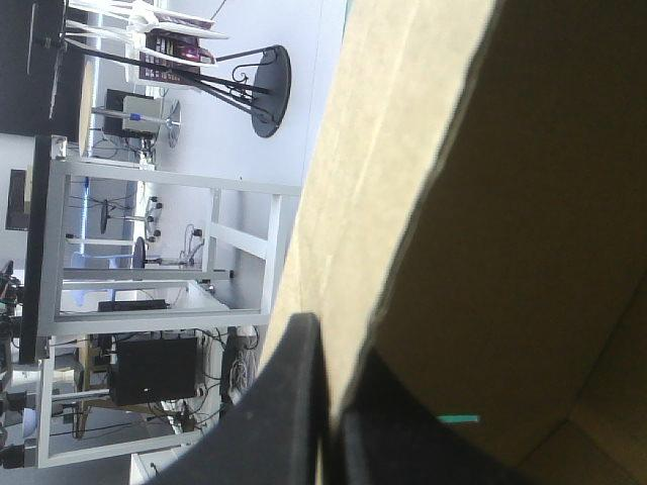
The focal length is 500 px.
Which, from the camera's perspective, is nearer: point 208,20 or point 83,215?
point 208,20

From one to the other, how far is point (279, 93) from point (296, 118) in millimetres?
239

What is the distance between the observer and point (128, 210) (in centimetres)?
531.7

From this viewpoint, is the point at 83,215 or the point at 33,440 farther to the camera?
the point at 83,215

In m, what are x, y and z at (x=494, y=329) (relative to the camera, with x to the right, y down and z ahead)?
(0.074, 0.048, 0.213)

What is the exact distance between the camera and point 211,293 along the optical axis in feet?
11.79

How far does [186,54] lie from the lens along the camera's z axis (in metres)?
2.58

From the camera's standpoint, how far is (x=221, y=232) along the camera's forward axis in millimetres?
3216

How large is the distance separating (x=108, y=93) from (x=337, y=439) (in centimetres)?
543.3

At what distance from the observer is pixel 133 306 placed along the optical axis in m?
3.60

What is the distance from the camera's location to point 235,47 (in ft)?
11.15

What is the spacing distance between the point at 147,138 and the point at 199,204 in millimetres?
1754

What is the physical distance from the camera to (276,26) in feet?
9.34

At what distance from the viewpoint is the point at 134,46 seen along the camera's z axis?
8.159ft

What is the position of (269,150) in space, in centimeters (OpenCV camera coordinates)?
(-28.5, -38.4, 282.9)

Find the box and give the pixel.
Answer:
(485, 202)

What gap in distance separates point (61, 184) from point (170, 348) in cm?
167.9

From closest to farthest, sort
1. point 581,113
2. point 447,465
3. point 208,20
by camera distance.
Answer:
point 447,465
point 581,113
point 208,20
